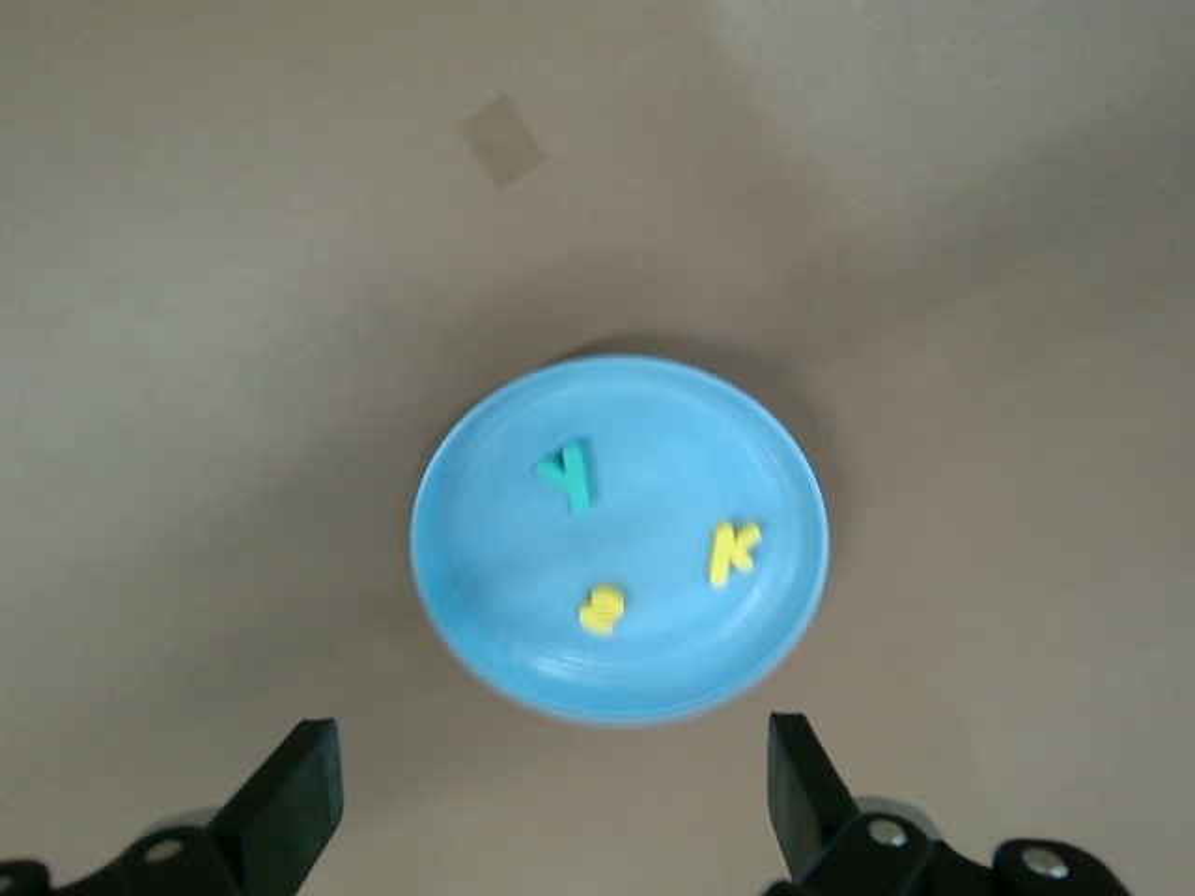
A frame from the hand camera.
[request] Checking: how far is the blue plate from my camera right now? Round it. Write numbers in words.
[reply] thirty-four centimetres
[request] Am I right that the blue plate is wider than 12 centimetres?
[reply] yes
